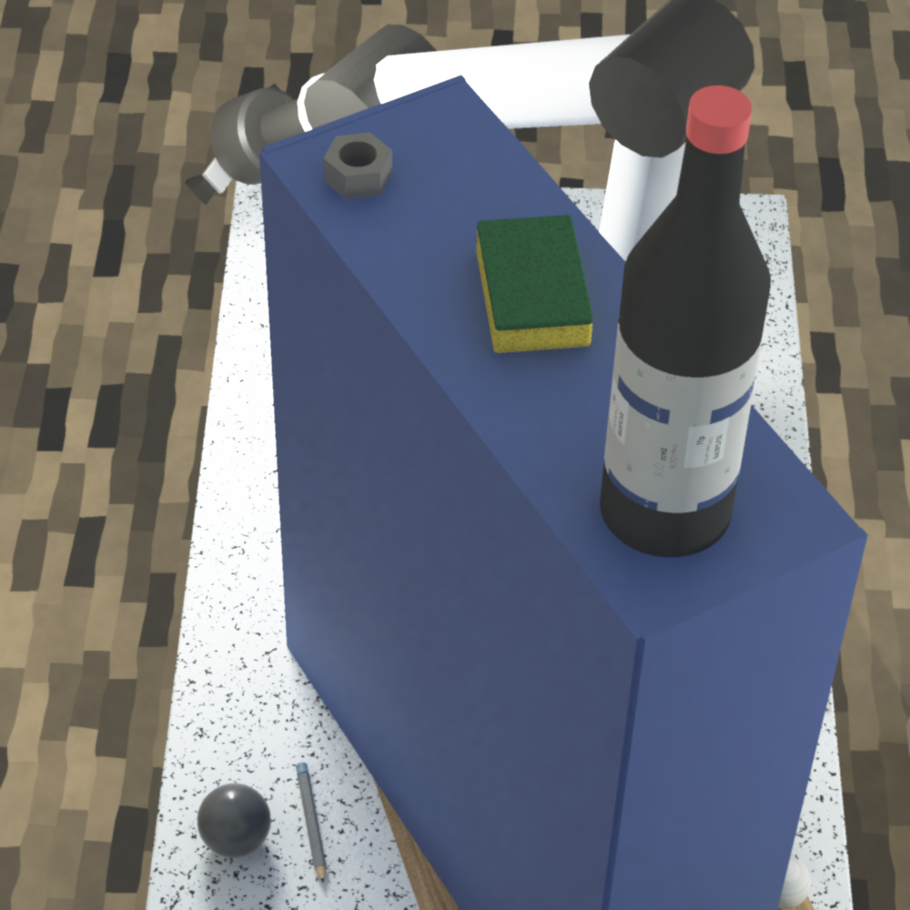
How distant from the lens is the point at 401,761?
5.936 feet

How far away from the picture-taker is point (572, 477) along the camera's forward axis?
4.565 feet

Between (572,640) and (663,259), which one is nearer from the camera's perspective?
(663,259)

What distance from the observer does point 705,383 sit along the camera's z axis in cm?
124.4

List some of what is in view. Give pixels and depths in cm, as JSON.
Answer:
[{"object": "bottle", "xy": [687, 348], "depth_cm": 122.4}, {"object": "ball", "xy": [234, 820], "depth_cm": 181.0}]

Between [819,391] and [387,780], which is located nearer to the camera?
[387,780]

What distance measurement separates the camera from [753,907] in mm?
1660

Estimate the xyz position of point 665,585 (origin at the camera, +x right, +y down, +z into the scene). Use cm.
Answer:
(11.8, 7.3, 134.1)

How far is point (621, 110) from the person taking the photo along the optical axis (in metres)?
1.787

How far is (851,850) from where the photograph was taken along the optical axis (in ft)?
9.623

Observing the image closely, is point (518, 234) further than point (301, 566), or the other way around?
point (301, 566)

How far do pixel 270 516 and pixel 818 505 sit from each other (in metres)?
0.782

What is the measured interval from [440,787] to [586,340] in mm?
437

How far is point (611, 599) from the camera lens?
4.377ft

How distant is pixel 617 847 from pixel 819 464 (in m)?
1.917

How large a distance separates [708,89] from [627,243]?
0.743 meters

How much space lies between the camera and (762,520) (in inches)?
54.07

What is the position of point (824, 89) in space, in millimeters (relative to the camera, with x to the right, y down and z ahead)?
(593, -587, 3856)
